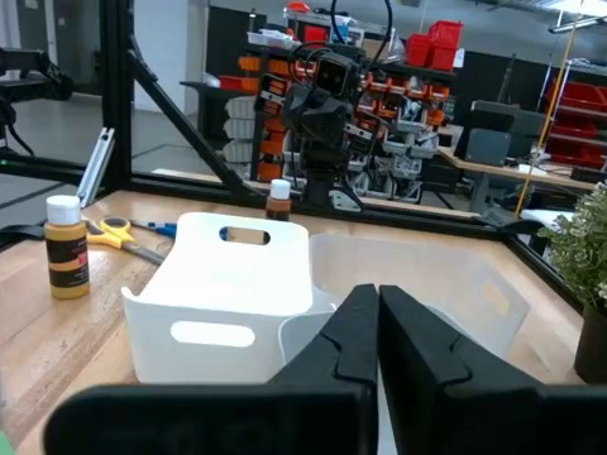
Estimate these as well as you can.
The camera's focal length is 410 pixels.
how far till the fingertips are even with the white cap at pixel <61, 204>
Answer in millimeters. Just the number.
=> 257
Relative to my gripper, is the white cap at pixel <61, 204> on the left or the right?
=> left
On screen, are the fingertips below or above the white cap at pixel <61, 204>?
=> below
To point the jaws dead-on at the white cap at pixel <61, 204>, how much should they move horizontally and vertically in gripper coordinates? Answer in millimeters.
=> left 261; down 52
